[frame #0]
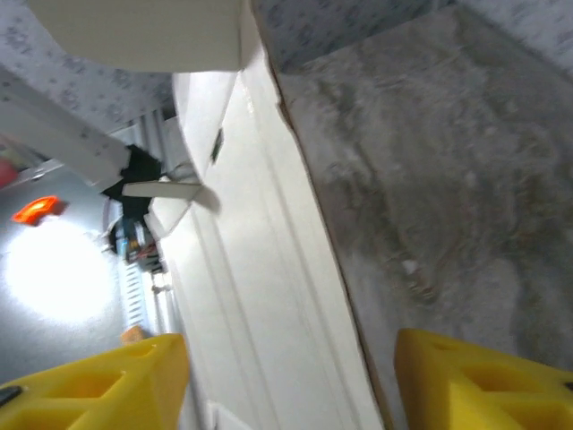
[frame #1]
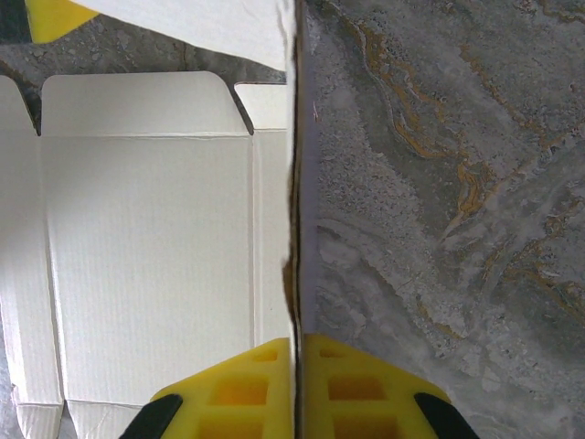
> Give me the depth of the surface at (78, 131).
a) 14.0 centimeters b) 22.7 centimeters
b) 22.7 centimeters
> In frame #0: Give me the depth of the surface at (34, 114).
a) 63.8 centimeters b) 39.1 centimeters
b) 39.1 centimeters
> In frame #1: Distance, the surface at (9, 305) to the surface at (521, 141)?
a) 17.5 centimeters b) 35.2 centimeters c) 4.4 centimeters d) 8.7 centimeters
b) 35.2 centimeters
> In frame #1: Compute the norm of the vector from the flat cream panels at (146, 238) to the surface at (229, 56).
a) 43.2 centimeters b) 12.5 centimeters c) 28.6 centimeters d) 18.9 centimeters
b) 12.5 centimeters
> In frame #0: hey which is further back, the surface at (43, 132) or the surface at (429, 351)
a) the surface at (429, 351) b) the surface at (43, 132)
b) the surface at (43, 132)
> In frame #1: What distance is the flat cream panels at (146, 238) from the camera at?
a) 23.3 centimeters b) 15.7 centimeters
a) 23.3 centimeters
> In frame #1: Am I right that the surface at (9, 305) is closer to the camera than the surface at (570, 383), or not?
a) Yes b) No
b) No
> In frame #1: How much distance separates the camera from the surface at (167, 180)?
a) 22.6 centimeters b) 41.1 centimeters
a) 22.6 centimeters
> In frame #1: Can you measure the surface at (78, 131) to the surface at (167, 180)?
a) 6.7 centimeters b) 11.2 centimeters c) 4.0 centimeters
a) 6.7 centimeters
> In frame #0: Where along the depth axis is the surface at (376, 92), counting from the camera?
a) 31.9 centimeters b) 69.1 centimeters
b) 69.1 centimeters
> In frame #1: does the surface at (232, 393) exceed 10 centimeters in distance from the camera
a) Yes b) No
b) No
